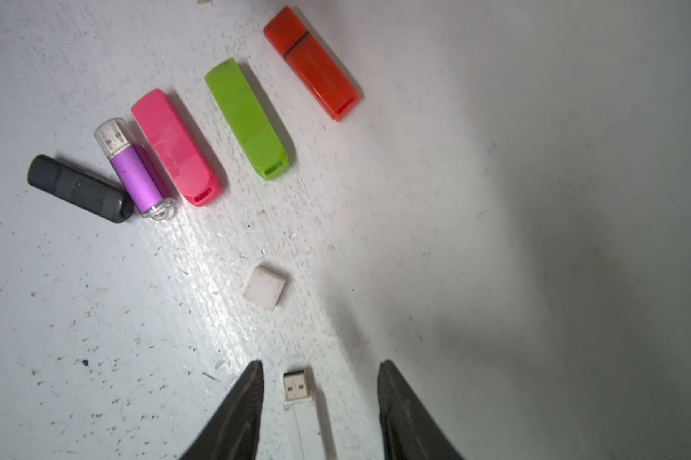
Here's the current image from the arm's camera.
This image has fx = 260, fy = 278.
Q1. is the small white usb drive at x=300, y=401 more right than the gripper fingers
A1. No.

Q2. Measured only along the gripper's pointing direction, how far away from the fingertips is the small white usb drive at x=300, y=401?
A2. About 0.024 m along the axis.

